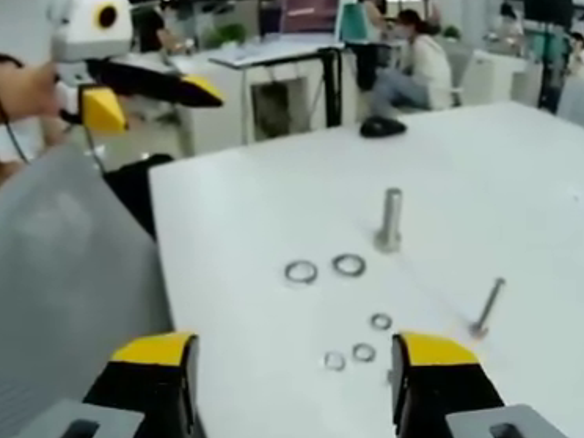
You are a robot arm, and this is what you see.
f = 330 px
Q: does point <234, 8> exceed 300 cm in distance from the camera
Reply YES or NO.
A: YES.
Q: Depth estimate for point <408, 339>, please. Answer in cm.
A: Roughly 10.2 cm.
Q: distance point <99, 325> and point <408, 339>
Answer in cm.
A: Close to 22.0 cm.
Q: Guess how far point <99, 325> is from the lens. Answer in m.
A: About 0.215 m from the camera.
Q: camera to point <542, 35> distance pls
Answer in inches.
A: It's about 91.0 in away.
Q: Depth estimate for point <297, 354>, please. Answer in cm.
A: 24.8 cm.
